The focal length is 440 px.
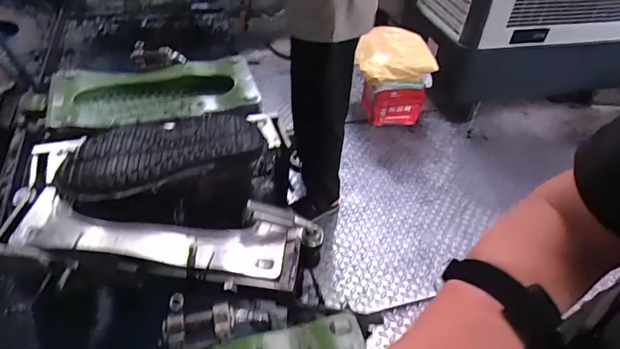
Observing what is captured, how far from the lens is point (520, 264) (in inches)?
12.09

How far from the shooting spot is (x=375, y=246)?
153.8 centimetres

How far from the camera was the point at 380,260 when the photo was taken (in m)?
1.49

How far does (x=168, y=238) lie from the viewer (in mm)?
558

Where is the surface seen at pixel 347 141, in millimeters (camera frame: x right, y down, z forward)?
(169, -146, 1953)

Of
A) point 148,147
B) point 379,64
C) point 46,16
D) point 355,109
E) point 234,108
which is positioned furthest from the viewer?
point 355,109

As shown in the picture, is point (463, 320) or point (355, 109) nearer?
point (463, 320)

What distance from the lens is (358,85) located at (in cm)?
225.8

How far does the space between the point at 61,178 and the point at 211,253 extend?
251mm

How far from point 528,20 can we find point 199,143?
64.39 inches

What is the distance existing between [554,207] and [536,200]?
1.3 centimetres

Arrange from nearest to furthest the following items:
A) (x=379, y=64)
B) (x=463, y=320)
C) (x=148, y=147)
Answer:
(x=463, y=320) < (x=148, y=147) < (x=379, y=64)

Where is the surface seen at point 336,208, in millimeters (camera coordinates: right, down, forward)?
(98, 128, 1637)

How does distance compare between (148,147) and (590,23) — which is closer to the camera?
(148,147)

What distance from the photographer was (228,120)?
26.80 inches

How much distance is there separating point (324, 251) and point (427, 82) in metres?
0.92

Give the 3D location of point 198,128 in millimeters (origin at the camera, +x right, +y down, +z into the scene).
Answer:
(-170, -71, 667)

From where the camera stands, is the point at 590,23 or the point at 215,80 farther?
the point at 590,23

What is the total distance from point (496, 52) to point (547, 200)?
1.73 metres

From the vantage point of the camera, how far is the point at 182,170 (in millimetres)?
605

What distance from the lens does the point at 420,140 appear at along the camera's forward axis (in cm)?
199.6

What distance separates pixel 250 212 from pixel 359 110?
1560 mm

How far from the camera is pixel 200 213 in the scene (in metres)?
0.76
